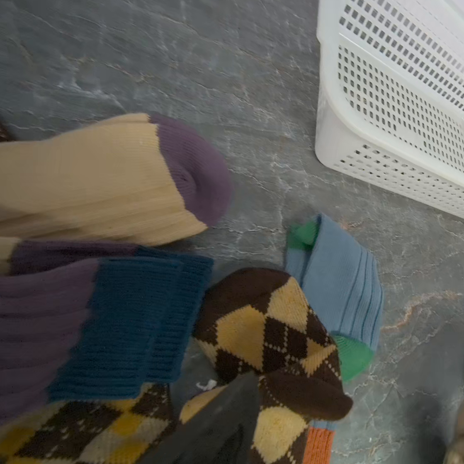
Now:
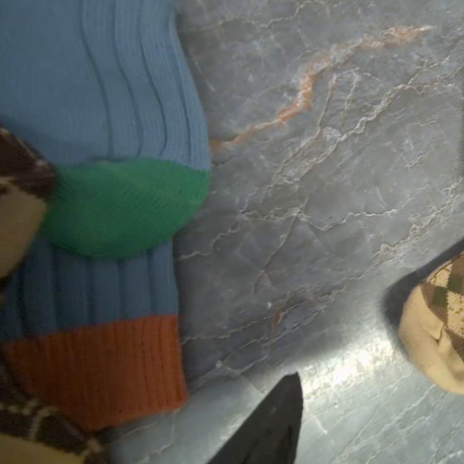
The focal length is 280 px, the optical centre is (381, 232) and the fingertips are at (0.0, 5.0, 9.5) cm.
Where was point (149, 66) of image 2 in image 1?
[371, 299]
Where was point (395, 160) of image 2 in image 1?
[440, 362]
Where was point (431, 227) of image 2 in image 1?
[451, 411]
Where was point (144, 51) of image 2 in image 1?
[372, 293]
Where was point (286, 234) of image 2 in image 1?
[386, 394]
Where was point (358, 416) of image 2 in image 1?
out of view
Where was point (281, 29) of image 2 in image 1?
[405, 281]
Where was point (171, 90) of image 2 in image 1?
[374, 311]
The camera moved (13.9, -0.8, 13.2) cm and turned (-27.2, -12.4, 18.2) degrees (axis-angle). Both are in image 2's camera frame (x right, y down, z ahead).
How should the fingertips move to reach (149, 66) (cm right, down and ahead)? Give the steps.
Same point in image 1: (371, 299)
Lens distortion: small
Corrected for the turn = (371, 299) rotated by (27.2, 12.4, -18.2) degrees = (433, 155)
Disparity in x = 433 − 149 = 284 px
Pixels from centre = 433 − 381 = 52 px
Depth = (focal length × move right − pixels from centre × move ahead) / disparity = (280 × 13.9 − 52 × 13.2) / 284 = (3892 − 686.4) / 284 = 3205.6 / 284 = 11.3 cm
Right of the camera ≈ -9.4 cm
Down from the camera ≈ -6.3 cm
Offset = (right, down, depth) − fingertips = (-9.4, -6.3, 11.3) − (0.0, 5.0, 9.5) = (-9.4, -11.3, 1.8) cm
Between the fingers? no
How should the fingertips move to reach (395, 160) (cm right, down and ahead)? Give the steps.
Same point in image 1: (440, 362)
Lens distortion: small
Corrected for the turn = (440, 362) rotated by (27.2, 12.4, -18.2) degrees = (517, 193)
Disparity in x = 517 − 395 = 122 px
Pixels from centre = 517 − 381 = 136 px
Depth = (focal length × move right − pixels from centre × move ahead) / disparity = (280 × 13.9 − 136 × 13.2) / 122 = (3892 − 1795.2) / 122 = 2096.8 / 122 = 17.2 cm
Right of the camera ≈ 0.8 cm
Down from the camera ≈ -4.1 cm
Offset = (right, down, depth) − fingertips = (0.8, -4.1, 17.2) − (0.0, 5.0, 9.5) = (0.8, -9.1, 7.7) cm
Between the fingers? no
